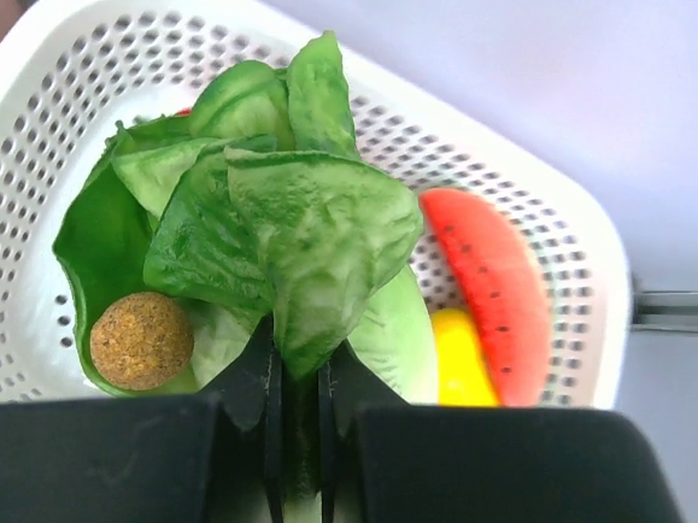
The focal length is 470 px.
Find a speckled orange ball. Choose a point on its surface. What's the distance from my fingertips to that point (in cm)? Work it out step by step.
Where the fingertips would meet: pixel (305, 332), depth ≈ 14.9 cm
Speckled orange ball: pixel (141, 339), depth ≈ 12.4 cm
Forward = object depth − fingertip depth = 12.4 − 14.9 = -2.5 cm
Right of the fingertips ≈ -4.3 cm
Down from the fingertips ≈ -0.1 cm
Distance = √(forward² + right² + down²) = √((-2.5)² + (-4.3)² + (-0.1)²) = 5.0 cm
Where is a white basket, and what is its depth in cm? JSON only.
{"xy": [99, 56], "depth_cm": 22.6}
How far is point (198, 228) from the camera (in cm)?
12.1
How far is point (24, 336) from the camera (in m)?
0.25
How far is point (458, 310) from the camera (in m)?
0.32
